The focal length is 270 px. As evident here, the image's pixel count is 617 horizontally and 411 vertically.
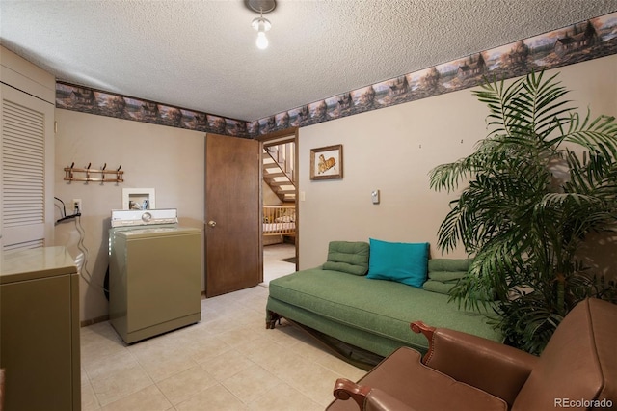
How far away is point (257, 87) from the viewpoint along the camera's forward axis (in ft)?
9.64

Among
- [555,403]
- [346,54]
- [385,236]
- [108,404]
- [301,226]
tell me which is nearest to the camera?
[555,403]

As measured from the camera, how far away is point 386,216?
2.83 meters

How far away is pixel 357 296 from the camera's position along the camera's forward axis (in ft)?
7.17

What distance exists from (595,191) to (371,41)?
1.70 metres

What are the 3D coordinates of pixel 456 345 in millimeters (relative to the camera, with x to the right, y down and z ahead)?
(758, 718, 1392)

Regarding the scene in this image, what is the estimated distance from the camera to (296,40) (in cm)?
205

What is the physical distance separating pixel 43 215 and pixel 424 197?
3.47 metres

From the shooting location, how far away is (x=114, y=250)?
2.71 m

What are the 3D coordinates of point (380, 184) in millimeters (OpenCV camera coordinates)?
(759, -219, 2871)

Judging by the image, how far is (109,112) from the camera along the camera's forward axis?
3.03 m

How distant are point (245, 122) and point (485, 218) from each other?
12.0 ft

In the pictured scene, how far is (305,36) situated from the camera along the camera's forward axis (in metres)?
2.00

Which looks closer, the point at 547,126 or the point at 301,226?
the point at 547,126

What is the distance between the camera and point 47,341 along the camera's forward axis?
107 centimetres

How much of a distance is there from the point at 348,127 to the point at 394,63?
0.85 meters

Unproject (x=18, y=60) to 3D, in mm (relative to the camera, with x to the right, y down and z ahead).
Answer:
(-2344, -1174, 2199)

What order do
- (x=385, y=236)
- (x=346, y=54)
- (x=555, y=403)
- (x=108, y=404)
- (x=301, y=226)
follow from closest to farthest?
1. (x=555, y=403)
2. (x=108, y=404)
3. (x=346, y=54)
4. (x=385, y=236)
5. (x=301, y=226)

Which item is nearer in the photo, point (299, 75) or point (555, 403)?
point (555, 403)

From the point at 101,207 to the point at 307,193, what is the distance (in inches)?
92.2

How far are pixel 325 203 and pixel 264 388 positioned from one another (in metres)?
2.04

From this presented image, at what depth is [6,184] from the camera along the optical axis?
2.05 m
